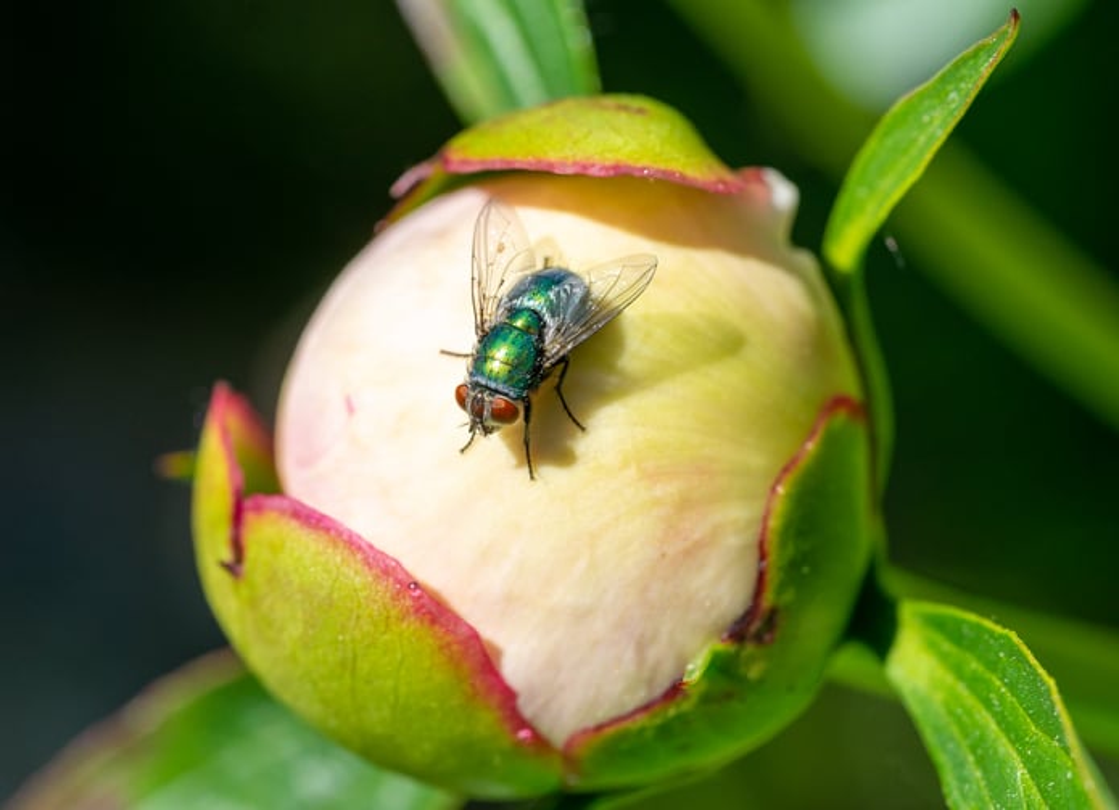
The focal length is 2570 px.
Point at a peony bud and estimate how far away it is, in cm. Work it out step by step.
Pixel: (612, 509)
Edge pixels: (313, 722), (805, 253)
Size in the image = √((805 - 313)² + (722 - 253)²) = 680 px
True size ≈ 3.3 cm
Depth = focal length × true size / size in the image = 2570 × 3.3 / 680 = 12.5 cm
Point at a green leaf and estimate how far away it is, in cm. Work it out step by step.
Pixel: (887, 189)
Edge pixels: (881, 485), (1016, 12)
Size in the image = √((1016 - 881)² + (485 - 12)²) = 492 px
True size ≈ 2.4 cm
Depth = focal length × true size / size in the image = 2570 × 2.4 / 492 = 12.5 cm
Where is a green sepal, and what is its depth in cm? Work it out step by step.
Pixel: (351, 632)
Edge pixels: (197, 474), (516, 796)
Size in the image = √((516 - 197)² + (796 - 474)²) = 453 px
True size ≈ 2.2 cm
Depth = focal length × true size / size in the image = 2570 × 2.2 / 453 = 12.5 cm
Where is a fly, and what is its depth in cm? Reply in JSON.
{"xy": [532, 322], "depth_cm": 12.5}
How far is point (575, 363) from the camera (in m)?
0.12
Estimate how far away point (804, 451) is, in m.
0.12
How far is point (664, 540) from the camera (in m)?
0.12
